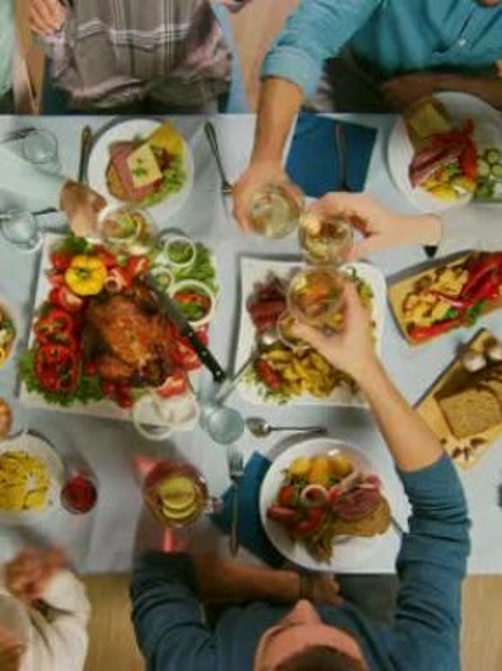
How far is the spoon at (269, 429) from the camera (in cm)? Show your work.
Edges: (246, 428), (326, 428)
Actual size across the line of sight ≈ 15.9 cm
Apparent size = 326 - 246 = 80 px
Focal length ≈ 840 px
Distance from the camera = focal length * actual size / apparent size = 840 * 15.9 / 80 = 166.9 cm
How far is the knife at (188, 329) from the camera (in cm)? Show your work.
Edges: (144, 274), (224, 381)
Actual size across the line of sight ≈ 26.1 cm
Apparent size = sqrt((224 - 144)^2 + (381 - 274)^2) = 134 px
Distance from the camera = focal length * actual size / apparent size = 840 * 26.1 / 134 = 163.6 cm
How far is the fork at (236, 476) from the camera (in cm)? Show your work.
Edges: (236, 449), (237, 554)
Actual size across the line of sight ≈ 20.8 cm
Apparent size = sqrt((237 - 236)^2 + (554 - 449)^2) = 105 px
Distance from the camera = focal length * actual size / apparent size = 840 * 20.8 / 105 = 166.4 cm
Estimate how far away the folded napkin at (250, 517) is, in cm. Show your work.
Edges: (254, 451), (271, 566)
Actual size across the line of sight ≈ 23.3 cm
Apparent size = sqrt((271 - 254)^2 + (566 - 451)^2) = 116 px
Distance from the camera = focal length * actual size / apparent size = 840 * 23.3 / 116 = 168.7 cm
